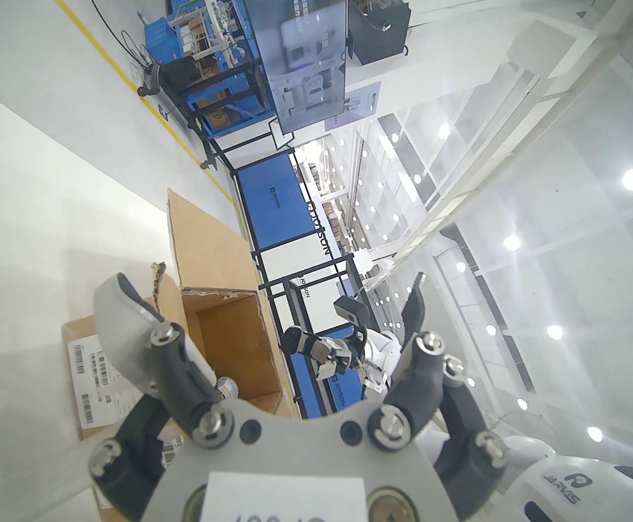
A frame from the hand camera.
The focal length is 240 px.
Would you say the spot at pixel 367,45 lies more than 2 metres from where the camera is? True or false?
True
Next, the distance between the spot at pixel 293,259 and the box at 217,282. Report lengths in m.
About 3.12 metres
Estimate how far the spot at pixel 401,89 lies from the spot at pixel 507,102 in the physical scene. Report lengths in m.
About 2.18 metres
